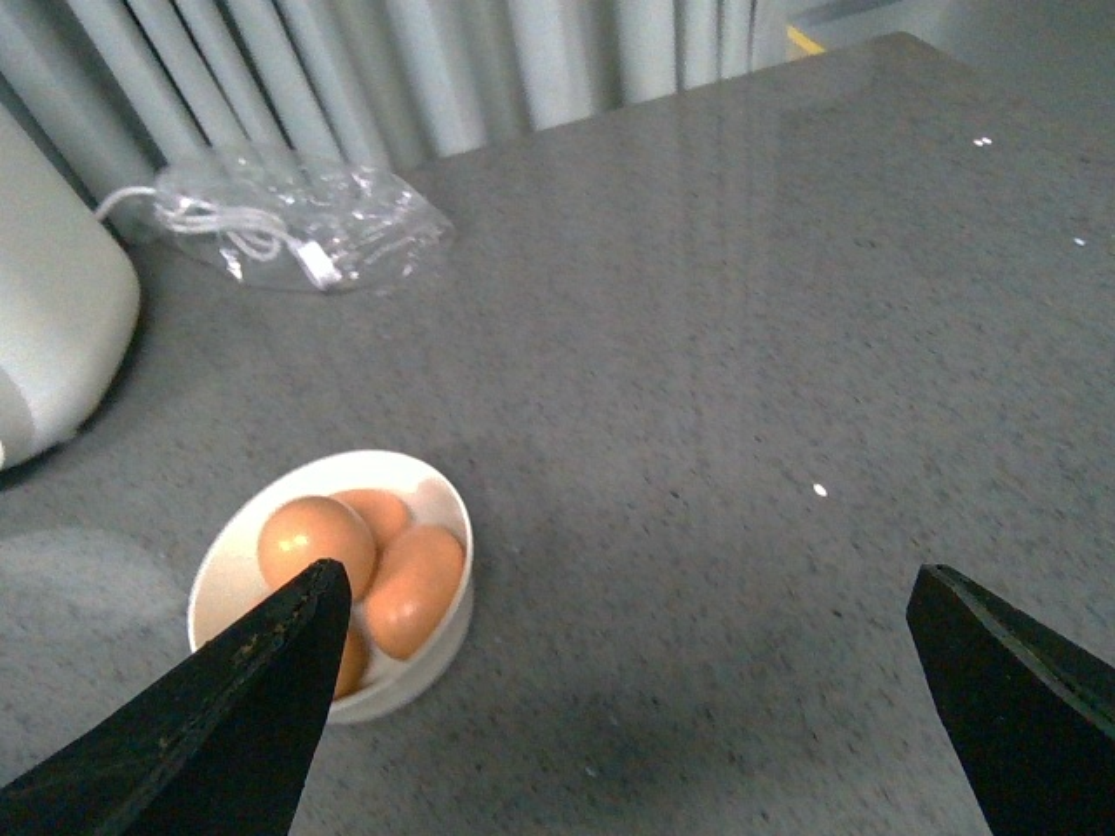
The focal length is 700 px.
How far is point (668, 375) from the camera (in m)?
0.382
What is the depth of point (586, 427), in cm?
36.7
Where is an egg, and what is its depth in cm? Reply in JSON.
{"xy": [420, 573], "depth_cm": 27.5}
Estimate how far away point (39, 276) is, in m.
0.381
